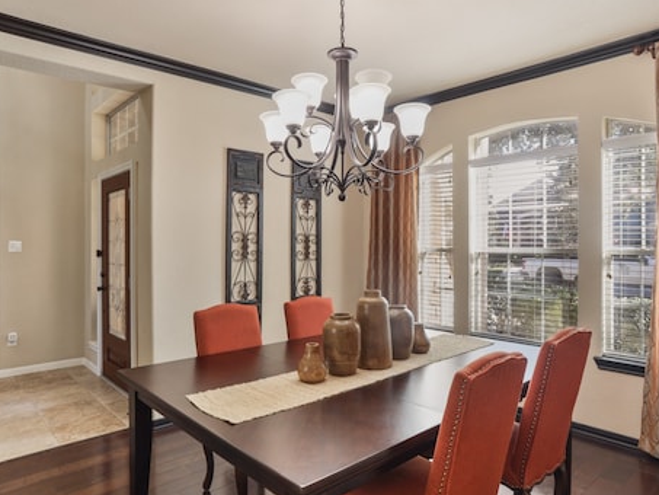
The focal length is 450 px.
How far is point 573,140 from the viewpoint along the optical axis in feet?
11.0

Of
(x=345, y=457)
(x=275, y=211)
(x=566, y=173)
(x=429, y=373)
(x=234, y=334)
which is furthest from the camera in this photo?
(x=275, y=211)

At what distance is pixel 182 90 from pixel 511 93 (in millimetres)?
2543

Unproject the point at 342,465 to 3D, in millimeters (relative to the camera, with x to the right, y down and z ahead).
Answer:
(35, 590, 1215)

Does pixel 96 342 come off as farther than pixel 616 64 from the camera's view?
Yes

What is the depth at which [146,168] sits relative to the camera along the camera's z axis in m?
3.46

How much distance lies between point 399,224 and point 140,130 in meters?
2.35

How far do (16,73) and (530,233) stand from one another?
516 centimetres

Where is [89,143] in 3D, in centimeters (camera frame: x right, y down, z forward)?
(-259, -112, 489)

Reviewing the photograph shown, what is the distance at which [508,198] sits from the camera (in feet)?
12.1

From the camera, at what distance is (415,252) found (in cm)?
416

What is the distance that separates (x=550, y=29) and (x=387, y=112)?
1786 mm

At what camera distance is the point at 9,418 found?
11.1ft

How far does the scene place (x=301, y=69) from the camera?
3514mm

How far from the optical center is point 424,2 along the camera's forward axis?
2.55 metres

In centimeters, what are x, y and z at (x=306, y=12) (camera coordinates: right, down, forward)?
(-14, -136, 267)

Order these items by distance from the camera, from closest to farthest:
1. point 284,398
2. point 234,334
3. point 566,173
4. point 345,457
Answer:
point 345,457
point 284,398
point 234,334
point 566,173

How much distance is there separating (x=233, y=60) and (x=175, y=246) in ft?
4.74

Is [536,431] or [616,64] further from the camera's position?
[616,64]

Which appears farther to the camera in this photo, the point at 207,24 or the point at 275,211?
the point at 275,211

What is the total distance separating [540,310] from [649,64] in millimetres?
1788

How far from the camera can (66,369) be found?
15.8 ft

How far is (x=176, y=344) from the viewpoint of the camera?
3455 mm
